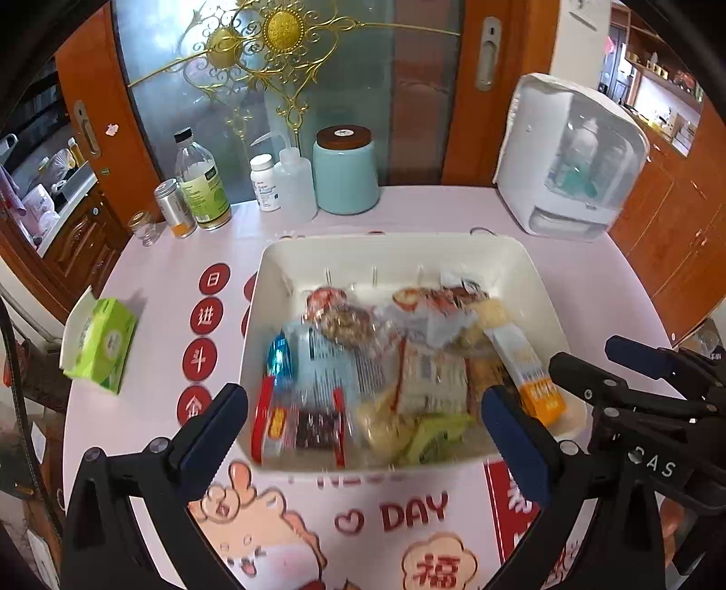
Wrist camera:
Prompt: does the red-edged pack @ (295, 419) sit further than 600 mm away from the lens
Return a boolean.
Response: False

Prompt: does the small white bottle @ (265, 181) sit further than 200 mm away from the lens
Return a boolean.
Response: True

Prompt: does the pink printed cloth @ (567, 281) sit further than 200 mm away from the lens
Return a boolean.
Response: True

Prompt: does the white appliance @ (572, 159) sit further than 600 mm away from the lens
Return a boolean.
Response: False

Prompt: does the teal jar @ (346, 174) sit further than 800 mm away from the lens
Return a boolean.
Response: False

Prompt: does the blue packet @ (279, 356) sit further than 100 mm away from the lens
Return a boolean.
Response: True

